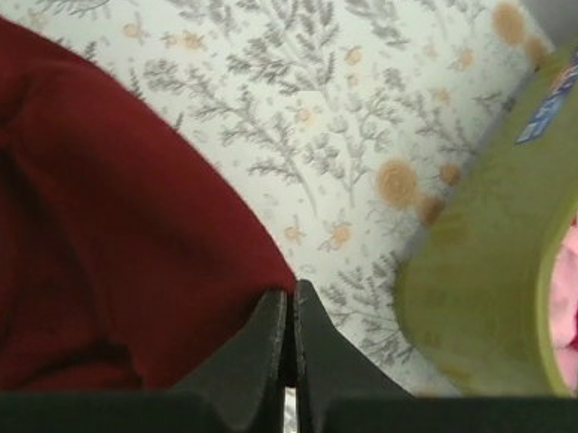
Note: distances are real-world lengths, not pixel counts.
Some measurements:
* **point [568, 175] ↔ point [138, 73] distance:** 11 in
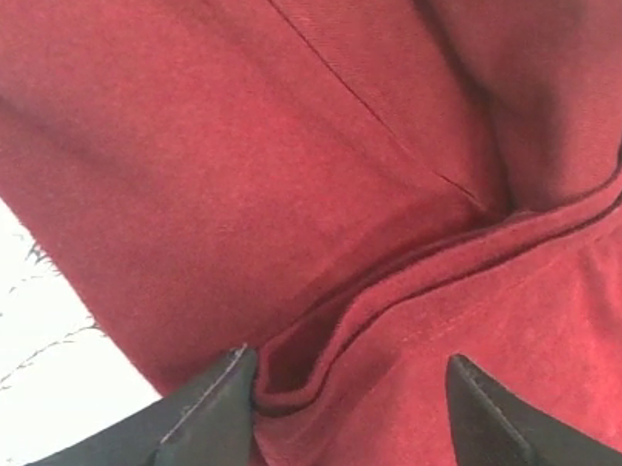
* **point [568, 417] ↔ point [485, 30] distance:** 5 in
